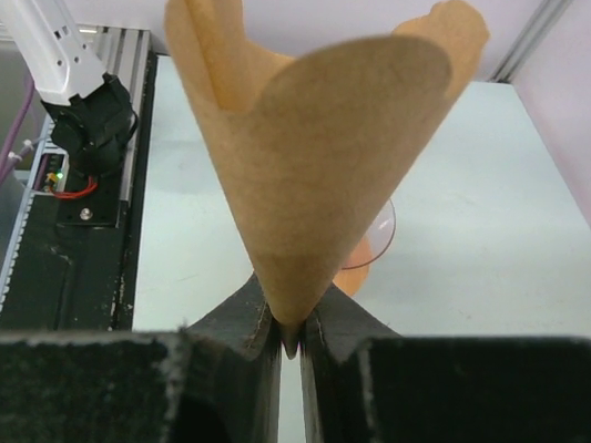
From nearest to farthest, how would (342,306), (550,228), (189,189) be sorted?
(342,306) → (189,189) → (550,228)

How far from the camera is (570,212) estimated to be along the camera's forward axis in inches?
28.32

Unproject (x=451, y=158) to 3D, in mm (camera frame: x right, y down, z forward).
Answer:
(265, -107, 734)

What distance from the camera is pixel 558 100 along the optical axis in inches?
30.76

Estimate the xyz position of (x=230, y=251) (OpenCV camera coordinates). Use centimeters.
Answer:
(-8.5, 3.9, 56.7)

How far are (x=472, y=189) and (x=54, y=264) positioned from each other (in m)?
0.615

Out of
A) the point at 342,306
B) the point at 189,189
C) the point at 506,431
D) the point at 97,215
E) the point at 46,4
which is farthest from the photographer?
the point at 189,189

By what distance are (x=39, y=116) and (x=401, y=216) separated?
55.5 cm

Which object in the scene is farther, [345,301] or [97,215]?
[97,215]

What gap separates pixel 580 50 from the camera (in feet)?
2.415

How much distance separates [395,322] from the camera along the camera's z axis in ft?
1.823

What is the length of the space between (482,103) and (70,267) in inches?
30.03

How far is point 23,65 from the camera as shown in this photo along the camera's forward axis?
67.5 centimetres

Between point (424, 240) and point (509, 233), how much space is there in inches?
5.89

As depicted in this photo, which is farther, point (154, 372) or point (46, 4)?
point (46, 4)

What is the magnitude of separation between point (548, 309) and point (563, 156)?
0.315m

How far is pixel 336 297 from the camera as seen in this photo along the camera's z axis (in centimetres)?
10.1

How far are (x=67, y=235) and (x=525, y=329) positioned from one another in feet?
1.998

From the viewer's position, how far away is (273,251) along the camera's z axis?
0.072 m

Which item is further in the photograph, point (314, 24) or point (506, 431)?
point (314, 24)

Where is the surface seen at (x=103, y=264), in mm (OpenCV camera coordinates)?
(-233, 52, 524)

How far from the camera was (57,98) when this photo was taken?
17.91 inches

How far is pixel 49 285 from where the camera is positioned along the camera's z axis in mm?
499
